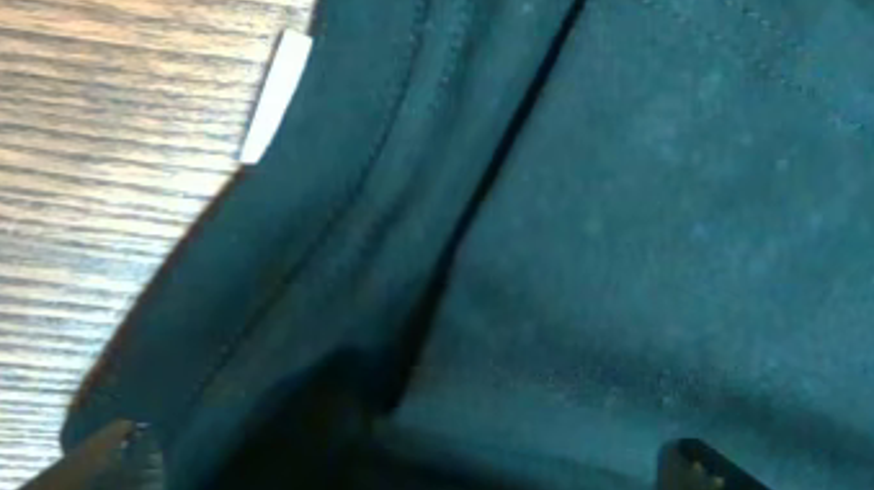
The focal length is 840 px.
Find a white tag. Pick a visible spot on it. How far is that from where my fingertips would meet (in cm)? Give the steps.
Where the fingertips would meet: pixel (404, 468), depth ≈ 9.5 cm
White tag: pixel (292, 50), depth ≈ 15.4 cm
Forward = object depth - fingertip depth = 15.4 - 9.5 = 5.9 cm
Right of the fingertips ≈ -2.1 cm
Down from the fingertips ≈ -5.6 cm
Straight-line distance = √(forward² + right² + down²) = √(5.9² + (-2.1)² + (-5.6)²) = 8.4 cm
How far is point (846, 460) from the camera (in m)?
0.19
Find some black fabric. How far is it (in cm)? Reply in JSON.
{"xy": [746, 171], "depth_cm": 16.9}
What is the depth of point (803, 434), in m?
0.19
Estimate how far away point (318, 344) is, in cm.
17.0
